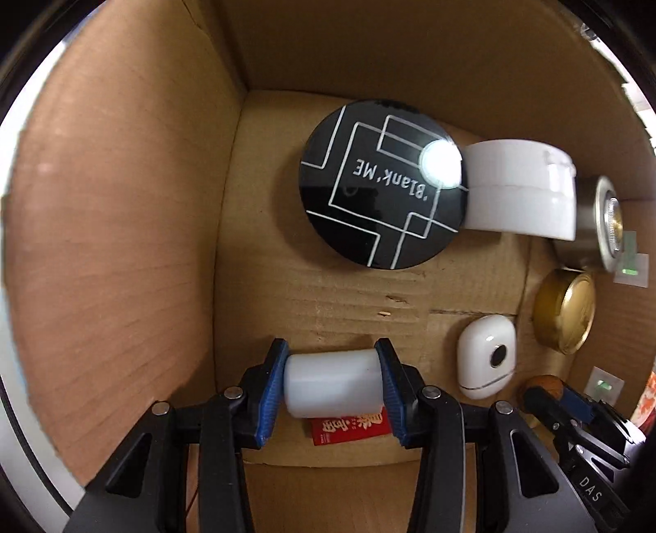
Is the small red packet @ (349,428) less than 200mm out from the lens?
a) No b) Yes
b
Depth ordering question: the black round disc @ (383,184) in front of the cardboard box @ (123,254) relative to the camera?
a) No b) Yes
a
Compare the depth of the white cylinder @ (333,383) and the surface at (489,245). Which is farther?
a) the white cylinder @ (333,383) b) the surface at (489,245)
b
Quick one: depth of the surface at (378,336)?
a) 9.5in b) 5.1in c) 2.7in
b
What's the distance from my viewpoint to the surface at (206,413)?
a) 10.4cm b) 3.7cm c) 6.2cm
c
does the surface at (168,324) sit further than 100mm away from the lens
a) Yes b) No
b
